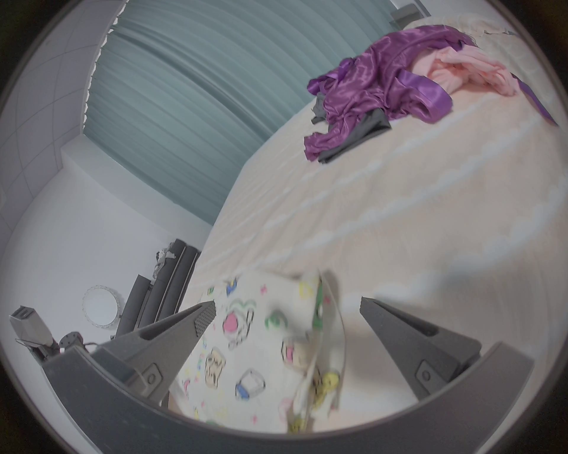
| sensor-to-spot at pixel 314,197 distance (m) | 0.226 |
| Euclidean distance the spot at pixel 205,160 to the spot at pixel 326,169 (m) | 1.697 |
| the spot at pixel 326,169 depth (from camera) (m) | 0.244 |
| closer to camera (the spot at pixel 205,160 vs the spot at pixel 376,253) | spot at pixel 376,253 |
